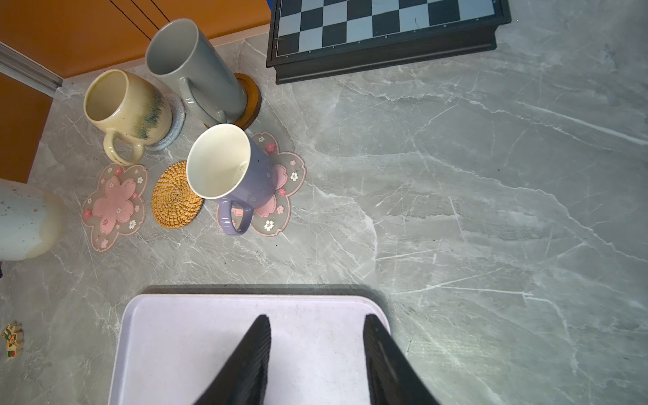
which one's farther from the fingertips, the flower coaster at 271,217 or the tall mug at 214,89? tall mug
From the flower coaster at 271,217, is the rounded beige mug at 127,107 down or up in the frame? up
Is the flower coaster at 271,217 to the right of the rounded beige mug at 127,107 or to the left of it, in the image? right
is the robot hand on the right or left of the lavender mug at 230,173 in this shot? right
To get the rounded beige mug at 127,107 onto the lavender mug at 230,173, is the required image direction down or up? down
